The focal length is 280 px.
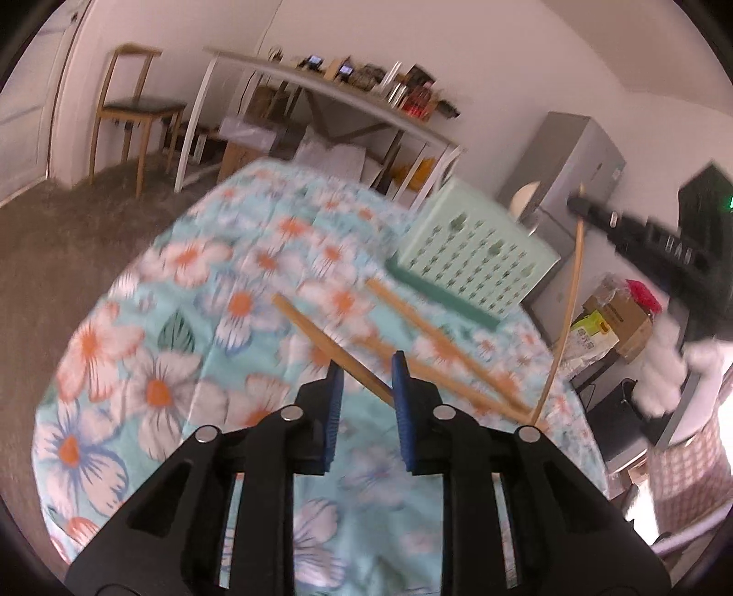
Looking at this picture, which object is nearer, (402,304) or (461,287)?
(402,304)

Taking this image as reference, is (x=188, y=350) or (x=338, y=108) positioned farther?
(x=338, y=108)

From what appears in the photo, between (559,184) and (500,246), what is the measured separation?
6.358 ft

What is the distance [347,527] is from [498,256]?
313mm

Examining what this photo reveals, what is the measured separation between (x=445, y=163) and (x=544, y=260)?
2.828 ft

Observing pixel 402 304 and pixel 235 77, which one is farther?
pixel 235 77

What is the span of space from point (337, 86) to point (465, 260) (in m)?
0.93

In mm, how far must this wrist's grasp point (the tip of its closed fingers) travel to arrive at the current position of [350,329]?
94

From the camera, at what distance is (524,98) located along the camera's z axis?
5.677ft

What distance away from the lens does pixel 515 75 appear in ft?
5.32

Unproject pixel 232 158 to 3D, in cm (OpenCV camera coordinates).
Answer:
(-65.6, -64.7, 114.2)

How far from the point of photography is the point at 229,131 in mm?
1058

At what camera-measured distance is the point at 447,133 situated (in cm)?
199.0

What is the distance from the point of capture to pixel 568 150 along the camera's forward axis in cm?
149.0

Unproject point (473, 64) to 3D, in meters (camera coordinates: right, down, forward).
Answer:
(0.856, -1.861, 1.621)

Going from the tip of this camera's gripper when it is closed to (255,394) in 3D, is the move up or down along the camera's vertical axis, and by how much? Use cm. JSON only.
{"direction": "down", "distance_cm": 2.3}

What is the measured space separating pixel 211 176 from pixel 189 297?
1612mm

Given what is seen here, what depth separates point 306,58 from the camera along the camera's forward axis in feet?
3.75

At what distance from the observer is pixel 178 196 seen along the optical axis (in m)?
1.08

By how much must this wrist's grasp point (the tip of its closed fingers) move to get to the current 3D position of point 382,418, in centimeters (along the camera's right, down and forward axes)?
(1.0, 4.9, 4.3)

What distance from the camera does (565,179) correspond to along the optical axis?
5.155ft

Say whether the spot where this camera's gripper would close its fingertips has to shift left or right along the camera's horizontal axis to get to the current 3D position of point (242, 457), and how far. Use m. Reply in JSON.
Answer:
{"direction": "left", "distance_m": 0.035}

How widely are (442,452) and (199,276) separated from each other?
0.615ft

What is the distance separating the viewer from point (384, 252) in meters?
0.37

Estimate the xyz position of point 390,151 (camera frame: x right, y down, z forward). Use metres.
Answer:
(0.154, -0.972, 1.785)

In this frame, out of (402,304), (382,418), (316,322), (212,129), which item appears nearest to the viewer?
(382,418)

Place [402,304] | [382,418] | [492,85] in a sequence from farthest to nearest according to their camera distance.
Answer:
[492,85]
[402,304]
[382,418]
